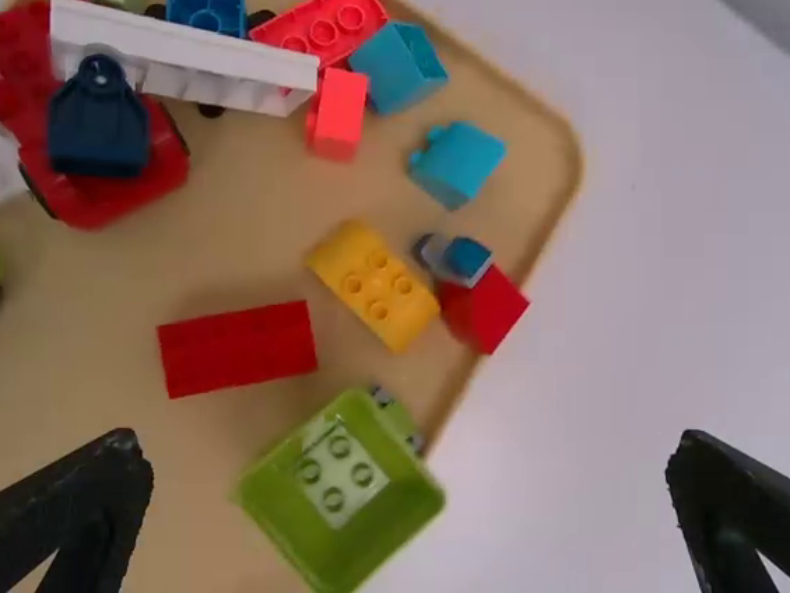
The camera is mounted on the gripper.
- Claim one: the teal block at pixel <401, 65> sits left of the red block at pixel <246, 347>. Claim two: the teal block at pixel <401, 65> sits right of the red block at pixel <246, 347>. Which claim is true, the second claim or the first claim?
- The second claim.
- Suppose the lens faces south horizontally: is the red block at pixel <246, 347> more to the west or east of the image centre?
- East.
